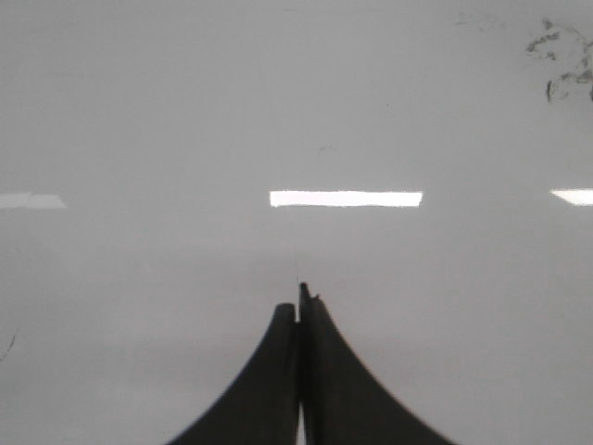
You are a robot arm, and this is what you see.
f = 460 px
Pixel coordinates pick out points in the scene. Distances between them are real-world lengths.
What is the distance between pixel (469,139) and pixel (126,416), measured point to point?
30.7 cm.
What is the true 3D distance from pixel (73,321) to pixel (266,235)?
14.8 cm.
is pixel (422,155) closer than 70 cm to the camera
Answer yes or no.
Yes.
